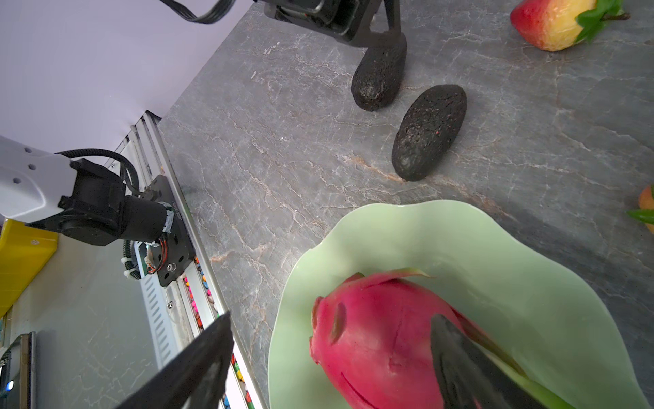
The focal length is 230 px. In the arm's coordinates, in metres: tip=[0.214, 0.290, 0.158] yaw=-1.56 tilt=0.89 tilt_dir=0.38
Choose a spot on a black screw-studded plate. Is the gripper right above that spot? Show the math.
Black screw-studded plate: pixel (169, 258)
Spot straight below the gripper: (366, 312)
Gap right in the image ~ -0.339 m
Gap up in the image ~ 0.055 m
Image right, in the arm's axes = (cos(yaw), sin(yaw)) = (cos(-1.56), sin(-1.56)) = (0.011, -1.000)
Image up, in the arm's axes = (-sin(yaw), cos(yaw)) = (1.000, 0.011)
Move = gap right * image right + gap up * image up = -0.339 * (0.011, -1.000) + 0.055 * (1.000, 0.011) = (0.051, 0.340) m
Target = tip + move = (0.214, 0.290) + (0.051, 0.340) = (0.265, 0.630) m
Distance to move = sqrt(0.051**2 + 0.340**2) = 0.344 m
Lined up (within 0.02 m)? 0.344 >= 0.02, so no
